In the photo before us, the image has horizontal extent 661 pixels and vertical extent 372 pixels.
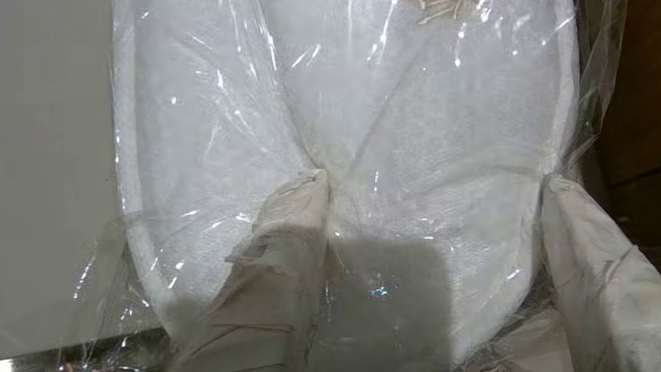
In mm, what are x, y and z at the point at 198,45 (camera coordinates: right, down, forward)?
(-37, -40, 150)

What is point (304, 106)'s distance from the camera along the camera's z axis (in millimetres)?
147

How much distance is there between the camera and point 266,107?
14.7 centimetres

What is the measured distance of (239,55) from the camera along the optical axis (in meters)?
0.150

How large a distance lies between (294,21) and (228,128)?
0.122 feet

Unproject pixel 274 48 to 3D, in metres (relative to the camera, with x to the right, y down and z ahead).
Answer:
(-0.016, -0.040, 0.150)

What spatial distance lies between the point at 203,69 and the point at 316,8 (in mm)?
37

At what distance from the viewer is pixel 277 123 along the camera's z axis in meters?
0.146

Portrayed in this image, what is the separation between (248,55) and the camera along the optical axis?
0.150 metres

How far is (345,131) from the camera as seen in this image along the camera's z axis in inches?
5.71

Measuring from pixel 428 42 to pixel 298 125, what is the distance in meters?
0.046

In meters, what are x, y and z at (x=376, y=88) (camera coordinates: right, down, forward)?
(0.014, -0.029, 0.147)

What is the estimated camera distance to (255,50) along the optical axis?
0.150 m

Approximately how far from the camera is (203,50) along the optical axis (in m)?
0.150

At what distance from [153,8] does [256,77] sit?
0.035 metres

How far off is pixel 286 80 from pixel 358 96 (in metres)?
0.021

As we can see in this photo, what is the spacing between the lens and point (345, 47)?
5.87 inches
